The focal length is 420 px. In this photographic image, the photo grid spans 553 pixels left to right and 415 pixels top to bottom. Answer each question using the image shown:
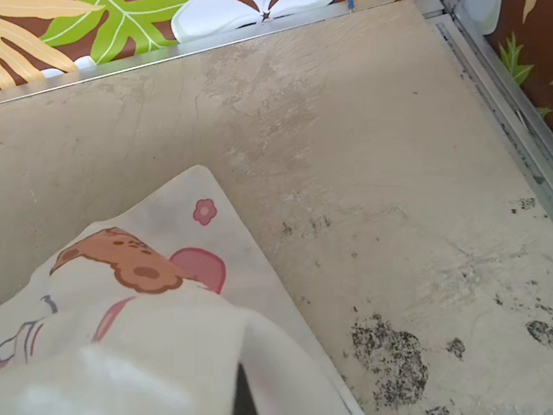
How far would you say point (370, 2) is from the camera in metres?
0.510

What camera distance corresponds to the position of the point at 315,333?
1.122 ft

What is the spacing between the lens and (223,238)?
0.373 metres

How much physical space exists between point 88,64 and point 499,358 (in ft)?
1.637

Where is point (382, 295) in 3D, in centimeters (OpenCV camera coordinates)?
(7.9, 6.1, 35.3)

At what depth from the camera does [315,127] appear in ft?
1.373

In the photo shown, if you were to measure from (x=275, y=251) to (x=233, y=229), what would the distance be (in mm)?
41

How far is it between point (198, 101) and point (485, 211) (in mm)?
282

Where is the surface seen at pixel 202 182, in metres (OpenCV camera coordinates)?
(-0.073, -0.023, 0.395)

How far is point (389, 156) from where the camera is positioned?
403 millimetres

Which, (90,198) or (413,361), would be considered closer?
(413,361)

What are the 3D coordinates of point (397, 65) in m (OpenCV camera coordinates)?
(0.123, -0.139, 0.446)

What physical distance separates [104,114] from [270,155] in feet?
0.631

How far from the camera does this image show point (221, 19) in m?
0.492

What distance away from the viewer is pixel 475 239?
37.0 centimetres

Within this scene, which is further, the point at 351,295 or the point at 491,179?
the point at 491,179

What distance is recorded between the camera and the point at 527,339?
0.340 metres

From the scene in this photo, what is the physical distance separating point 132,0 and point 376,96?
0.937 feet

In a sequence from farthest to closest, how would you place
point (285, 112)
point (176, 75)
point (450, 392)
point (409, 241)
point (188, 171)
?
1. point (176, 75)
2. point (285, 112)
3. point (188, 171)
4. point (409, 241)
5. point (450, 392)

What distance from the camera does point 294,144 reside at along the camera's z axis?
1.349 feet

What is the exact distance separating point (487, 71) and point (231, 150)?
11.75 inches

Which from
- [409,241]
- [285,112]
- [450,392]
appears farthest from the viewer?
[285,112]
